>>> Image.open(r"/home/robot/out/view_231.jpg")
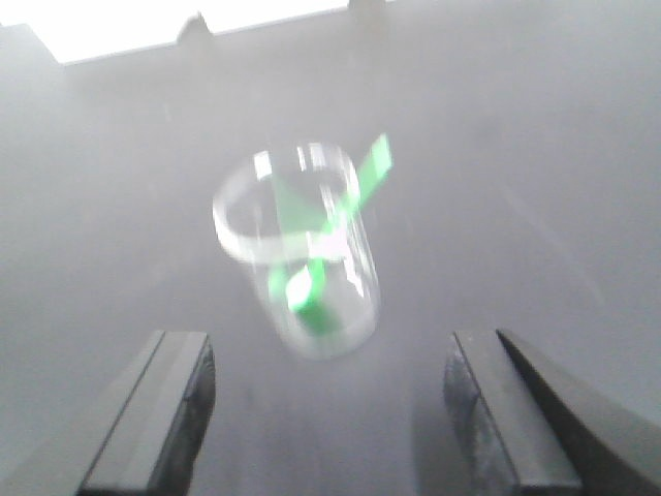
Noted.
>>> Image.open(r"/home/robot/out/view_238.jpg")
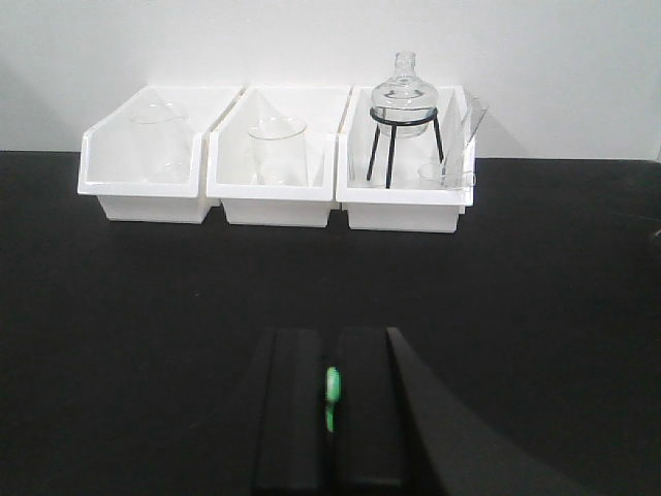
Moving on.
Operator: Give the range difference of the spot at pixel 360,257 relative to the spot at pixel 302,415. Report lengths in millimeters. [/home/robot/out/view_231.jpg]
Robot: 75
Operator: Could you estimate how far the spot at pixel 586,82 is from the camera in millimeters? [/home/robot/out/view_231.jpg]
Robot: 273
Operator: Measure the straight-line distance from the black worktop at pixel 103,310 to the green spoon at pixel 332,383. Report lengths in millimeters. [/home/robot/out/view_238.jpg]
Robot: 491
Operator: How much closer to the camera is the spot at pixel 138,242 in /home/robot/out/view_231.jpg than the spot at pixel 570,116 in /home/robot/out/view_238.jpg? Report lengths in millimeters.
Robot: 457
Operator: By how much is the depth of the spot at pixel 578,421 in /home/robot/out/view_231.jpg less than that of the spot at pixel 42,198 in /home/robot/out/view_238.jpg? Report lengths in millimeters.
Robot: 648
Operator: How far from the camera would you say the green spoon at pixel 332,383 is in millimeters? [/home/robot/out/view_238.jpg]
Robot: 94
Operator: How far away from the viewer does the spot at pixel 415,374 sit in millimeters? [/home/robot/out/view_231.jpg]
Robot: 183
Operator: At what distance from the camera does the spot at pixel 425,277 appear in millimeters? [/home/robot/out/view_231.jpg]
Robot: 206
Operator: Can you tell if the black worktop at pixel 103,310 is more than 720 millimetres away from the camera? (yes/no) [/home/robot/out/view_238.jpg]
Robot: no
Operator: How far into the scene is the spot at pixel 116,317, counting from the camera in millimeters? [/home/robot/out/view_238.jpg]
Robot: 514
